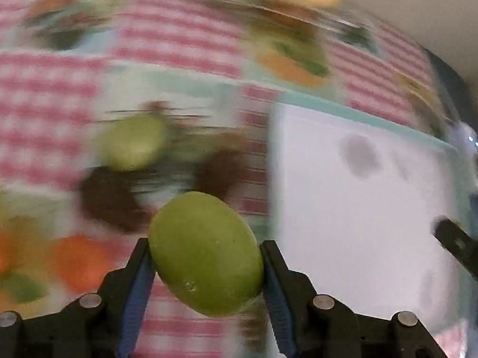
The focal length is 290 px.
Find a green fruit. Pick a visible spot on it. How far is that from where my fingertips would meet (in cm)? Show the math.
Where the fingertips would meet: pixel (202, 244), depth ≈ 13.1 cm
Green fruit: pixel (204, 249), depth ≈ 9.4 cm
Forward = object depth - fingertip depth = 9.4 - 13.1 = -3.7 cm
Right of the fingertips ≈ 0.1 cm
Down from the fingertips ≈ -0.8 cm
Total distance = √(forward² + right² + down²) = √((-3.7)² + 0.1² + (-0.8)²) = 3.8 cm
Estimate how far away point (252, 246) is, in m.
0.10
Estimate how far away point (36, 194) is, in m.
0.19
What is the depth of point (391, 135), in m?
0.28
